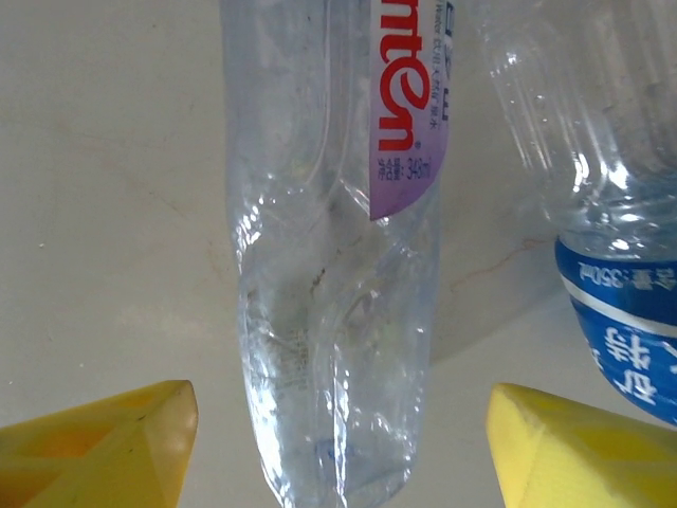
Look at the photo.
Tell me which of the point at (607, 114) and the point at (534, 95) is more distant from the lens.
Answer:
the point at (534, 95)
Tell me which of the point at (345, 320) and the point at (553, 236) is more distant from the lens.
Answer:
the point at (553, 236)
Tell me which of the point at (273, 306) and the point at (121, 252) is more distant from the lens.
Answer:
the point at (121, 252)
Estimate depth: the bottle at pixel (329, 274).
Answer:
approx. 0.094 meters
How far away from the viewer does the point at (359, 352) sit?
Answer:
approx. 0.104 meters
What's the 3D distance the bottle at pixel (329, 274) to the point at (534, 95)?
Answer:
approx. 0.088 meters
